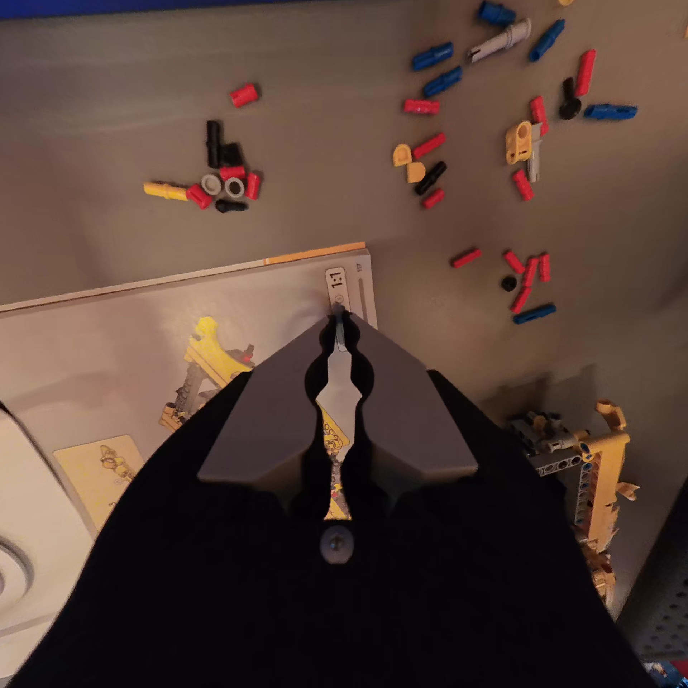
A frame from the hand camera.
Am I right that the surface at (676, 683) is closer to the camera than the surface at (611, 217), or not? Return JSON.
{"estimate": false}
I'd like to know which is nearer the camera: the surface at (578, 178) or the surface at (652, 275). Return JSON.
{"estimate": "surface at (578, 178)"}
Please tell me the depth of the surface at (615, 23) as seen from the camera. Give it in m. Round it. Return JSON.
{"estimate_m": 0.13}
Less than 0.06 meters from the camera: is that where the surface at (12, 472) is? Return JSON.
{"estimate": false}
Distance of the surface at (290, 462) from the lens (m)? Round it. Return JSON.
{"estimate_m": 0.07}
